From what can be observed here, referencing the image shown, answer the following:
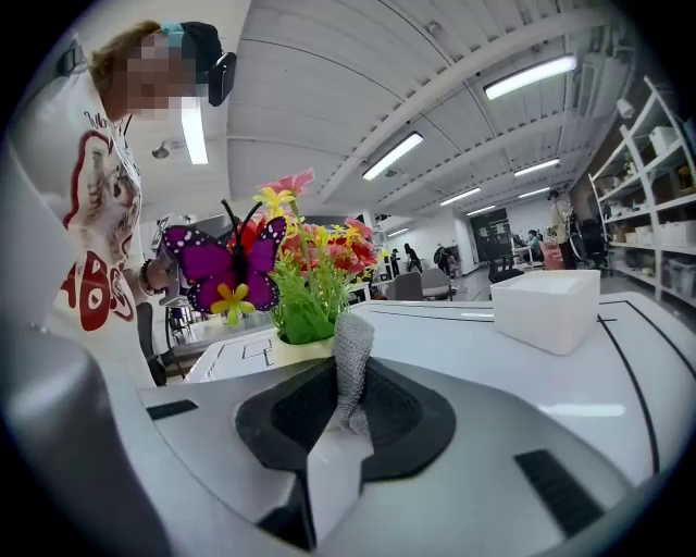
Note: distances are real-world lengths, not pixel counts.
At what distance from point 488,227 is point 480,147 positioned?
10.537 feet

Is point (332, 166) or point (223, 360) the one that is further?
point (332, 166)

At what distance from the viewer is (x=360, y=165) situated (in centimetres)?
277.1

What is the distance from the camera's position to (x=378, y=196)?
167.02 inches

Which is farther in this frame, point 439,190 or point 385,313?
point 439,190

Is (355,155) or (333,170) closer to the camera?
(355,155)

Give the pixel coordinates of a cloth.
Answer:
[350,358]

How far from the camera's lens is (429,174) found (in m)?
3.291

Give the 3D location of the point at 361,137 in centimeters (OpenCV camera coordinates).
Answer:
(16.4, -213.9, 207.3)

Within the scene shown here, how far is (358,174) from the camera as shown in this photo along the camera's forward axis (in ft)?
10.103

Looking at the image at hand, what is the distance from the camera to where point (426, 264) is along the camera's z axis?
4.742 metres

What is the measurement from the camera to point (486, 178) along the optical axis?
3.550 m

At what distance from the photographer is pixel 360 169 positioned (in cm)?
288.0

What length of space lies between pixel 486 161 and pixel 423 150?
1894mm

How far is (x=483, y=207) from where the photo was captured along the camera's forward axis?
4.406 m

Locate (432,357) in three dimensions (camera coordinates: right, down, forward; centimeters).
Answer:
(10.6, 10.5, 18.9)

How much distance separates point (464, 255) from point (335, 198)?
4.423 metres

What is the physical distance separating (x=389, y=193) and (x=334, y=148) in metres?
2.316
